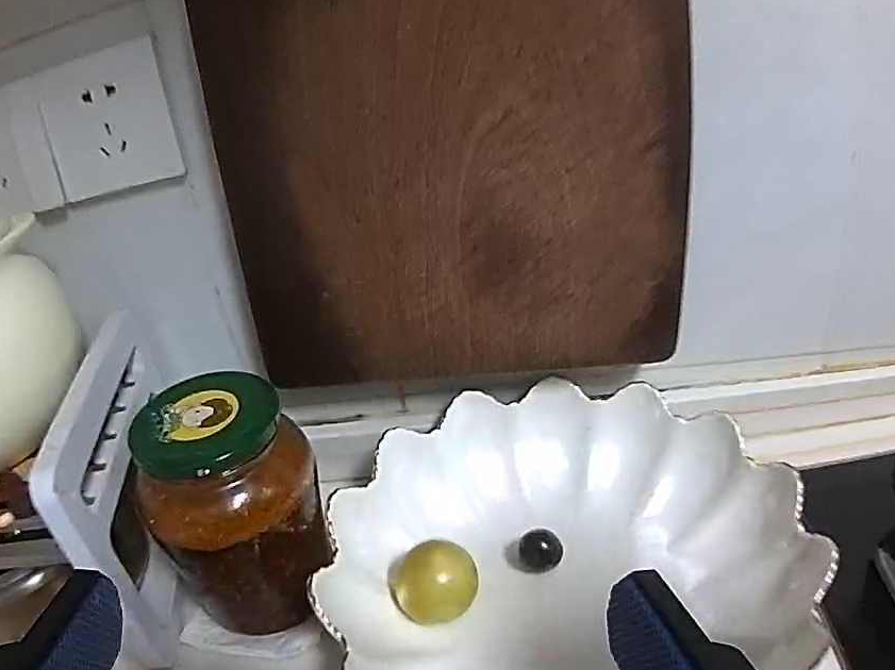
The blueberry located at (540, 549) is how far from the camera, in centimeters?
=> Looks like 37.2 cm.
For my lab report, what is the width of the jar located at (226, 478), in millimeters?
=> roughly 95 mm
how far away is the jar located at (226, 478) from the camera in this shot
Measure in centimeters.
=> Close to 31.7 cm.
